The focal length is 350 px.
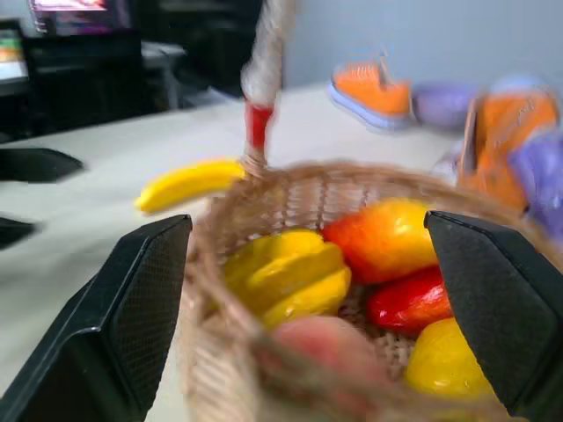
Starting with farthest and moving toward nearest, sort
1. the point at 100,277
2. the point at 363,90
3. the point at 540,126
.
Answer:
1. the point at 363,90
2. the point at 540,126
3. the point at 100,277

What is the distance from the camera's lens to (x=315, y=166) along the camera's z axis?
247 mm

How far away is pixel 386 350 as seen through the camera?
0.716 feet

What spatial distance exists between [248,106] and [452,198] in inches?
5.64

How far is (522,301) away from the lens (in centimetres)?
6.4

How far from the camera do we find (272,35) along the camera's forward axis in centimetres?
17.0

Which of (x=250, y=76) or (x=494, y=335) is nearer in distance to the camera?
(x=494, y=335)

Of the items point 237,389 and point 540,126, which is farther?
point 540,126

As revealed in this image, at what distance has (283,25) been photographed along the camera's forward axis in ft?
0.543

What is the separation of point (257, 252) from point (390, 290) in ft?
0.299

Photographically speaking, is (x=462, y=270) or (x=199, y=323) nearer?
(x=462, y=270)

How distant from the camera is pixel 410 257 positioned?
21.0 centimetres

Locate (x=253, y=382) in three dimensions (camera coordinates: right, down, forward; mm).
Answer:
(-8, 62, 124)

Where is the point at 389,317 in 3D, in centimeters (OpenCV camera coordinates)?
(7.2, 6.9, 22.2)

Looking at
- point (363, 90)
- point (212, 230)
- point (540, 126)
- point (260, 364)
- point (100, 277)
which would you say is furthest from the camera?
point (363, 90)

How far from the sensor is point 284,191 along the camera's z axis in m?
0.244

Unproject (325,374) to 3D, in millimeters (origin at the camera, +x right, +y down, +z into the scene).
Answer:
(15, 52, 108)

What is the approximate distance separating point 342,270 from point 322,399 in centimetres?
11.3

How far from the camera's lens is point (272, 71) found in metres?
0.181

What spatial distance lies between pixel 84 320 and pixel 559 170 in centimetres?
34.9

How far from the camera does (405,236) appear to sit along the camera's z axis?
207mm

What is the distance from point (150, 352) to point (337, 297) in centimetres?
14.9

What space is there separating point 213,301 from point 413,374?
117 millimetres
